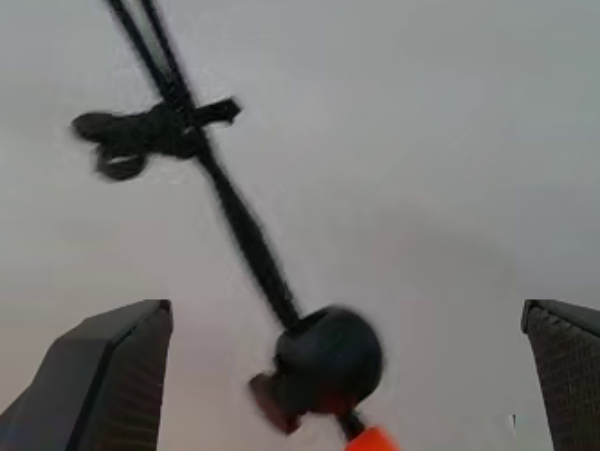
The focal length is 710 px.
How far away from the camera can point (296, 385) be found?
10.8 centimetres

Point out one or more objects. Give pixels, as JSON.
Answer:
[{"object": "cord stopper", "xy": [321, 359]}]

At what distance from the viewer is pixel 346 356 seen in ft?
0.35

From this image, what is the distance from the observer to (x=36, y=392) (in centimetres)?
7.1

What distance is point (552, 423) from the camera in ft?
0.32

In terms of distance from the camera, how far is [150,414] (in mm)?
91
